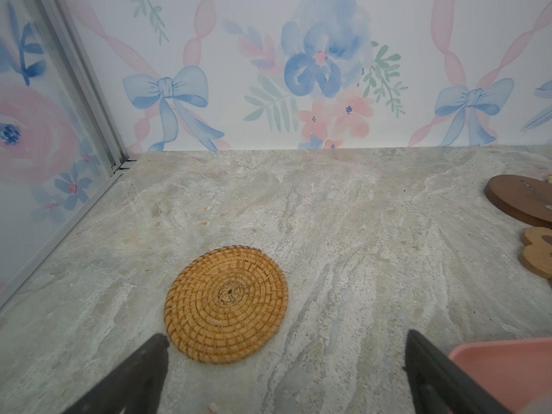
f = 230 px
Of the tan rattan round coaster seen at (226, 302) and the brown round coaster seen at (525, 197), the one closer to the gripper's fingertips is the tan rattan round coaster.
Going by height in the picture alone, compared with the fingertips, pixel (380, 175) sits higher.
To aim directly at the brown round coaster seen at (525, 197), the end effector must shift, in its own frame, down.
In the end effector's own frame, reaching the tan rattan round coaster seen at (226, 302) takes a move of 1.9 inches to the left, 2.8 inches down and 3.3 inches forward.
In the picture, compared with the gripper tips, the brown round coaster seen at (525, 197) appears higher.
